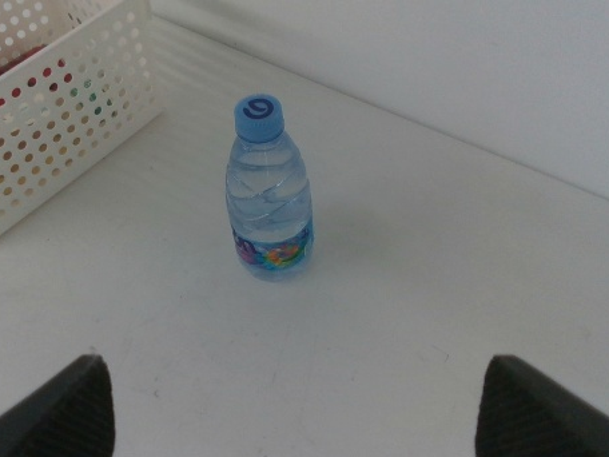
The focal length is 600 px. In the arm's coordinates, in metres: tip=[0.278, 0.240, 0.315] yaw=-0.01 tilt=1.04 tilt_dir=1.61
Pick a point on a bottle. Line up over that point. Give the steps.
Bottle: at (271, 194)
Where the gripper would land: below the image
Gap right in the image ≈ -0.016 m
Gap up in the image ≈ 0.238 m
Image right, in the arm's axes = (cos(yaw), sin(yaw)) = (cos(-0.01), sin(-0.01)) = (1.000, -0.010)
Image up, in the arm's axes = (-sin(yaw), cos(yaw)) = (0.010, 1.000)
Move = gap right × image right + gap up × image up = -0.016 × (1.000, -0.010) + 0.238 × (0.010, 1.000) = (-0.014, 0.238) m
Target = tip + move = (0.278, 0.240) + (-0.014, 0.238) = (0.264, 0.478) m
Length of the move = √((-0.014)² + 0.238²) = 0.238 m
Lined up before the move (within 0.02 m)? 0.238 ≥ 0.02, so no
